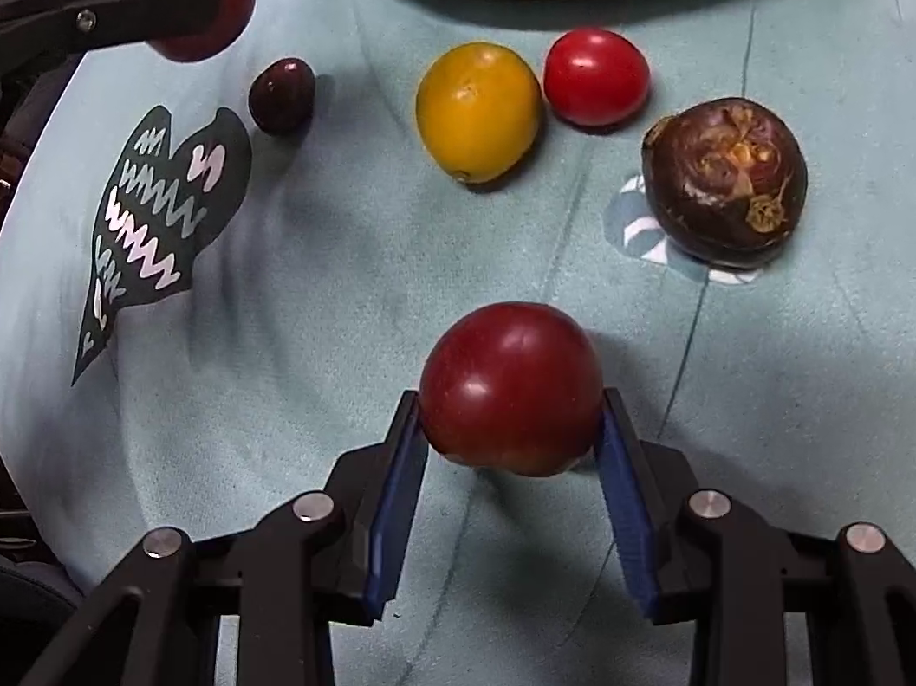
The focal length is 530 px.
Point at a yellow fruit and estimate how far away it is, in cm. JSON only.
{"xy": [479, 97], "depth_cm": 14.0}
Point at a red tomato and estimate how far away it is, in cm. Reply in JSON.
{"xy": [595, 70], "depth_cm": 14.3}
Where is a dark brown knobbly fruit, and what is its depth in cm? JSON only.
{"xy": [725, 171], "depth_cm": 12.1}
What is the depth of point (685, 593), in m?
0.062
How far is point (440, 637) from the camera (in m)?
0.124
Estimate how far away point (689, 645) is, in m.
0.106
